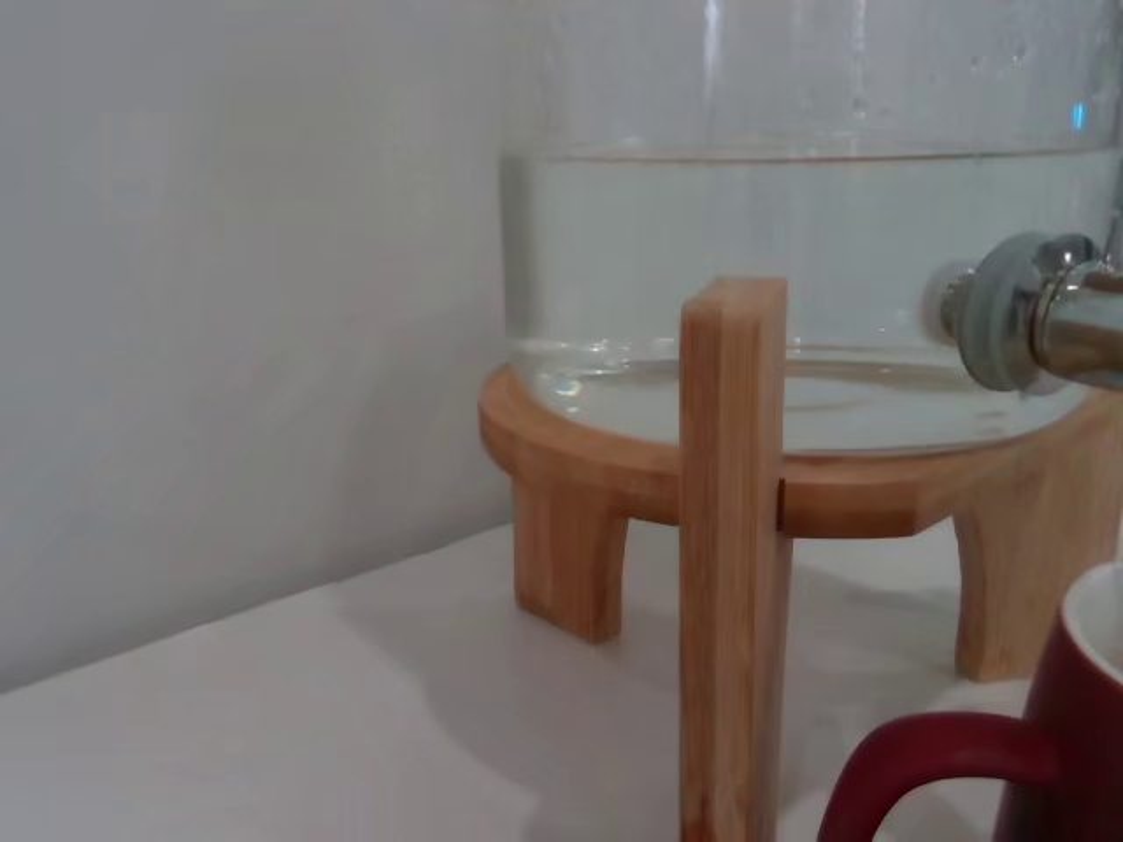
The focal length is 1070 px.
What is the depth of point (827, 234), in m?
0.23
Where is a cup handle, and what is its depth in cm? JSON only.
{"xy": [911, 765], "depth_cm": 18.3}
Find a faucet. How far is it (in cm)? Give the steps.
Location: (1053, 314)
Edges: (1030, 232), (1030, 392)
Apparent size = 392 − 232 = 160 px
True size ≈ 3.3 cm
Depth = focal length × true size / apparent size = 1070 × 3.3 / 160 = 22.1 cm
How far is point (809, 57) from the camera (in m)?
0.22
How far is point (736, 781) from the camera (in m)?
0.21
